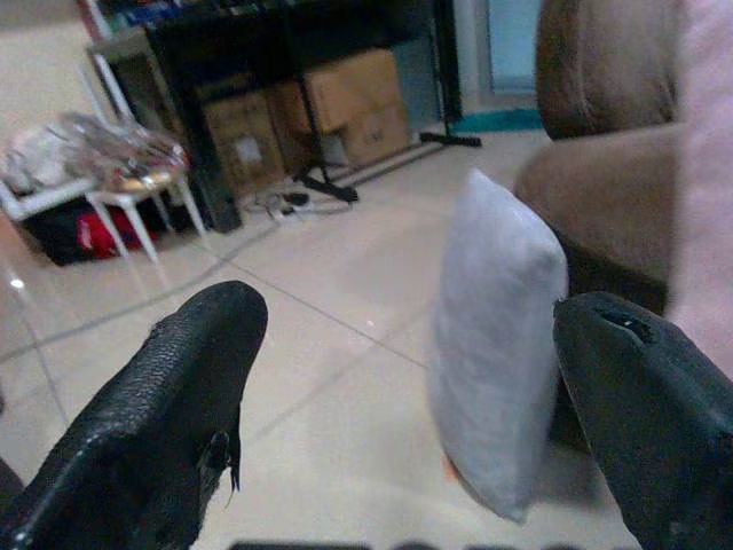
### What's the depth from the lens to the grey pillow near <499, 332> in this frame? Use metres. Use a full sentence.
Seen from the camera, the grey pillow near <499, 332> lies at a depth of 0.489 metres.

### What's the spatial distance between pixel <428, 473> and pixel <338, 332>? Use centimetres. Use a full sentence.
distance from pixel <428, 473> to pixel <338, 332> is roughly 41.1 centimetres

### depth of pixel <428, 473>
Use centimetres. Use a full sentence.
Pixel <428, 473> appears at a camera distance of 70.9 centimetres.

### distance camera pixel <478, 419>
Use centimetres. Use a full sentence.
The camera is separated from pixel <478, 419> by 56.4 centimetres.

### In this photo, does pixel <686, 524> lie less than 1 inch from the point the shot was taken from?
nope

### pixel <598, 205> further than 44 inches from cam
nope

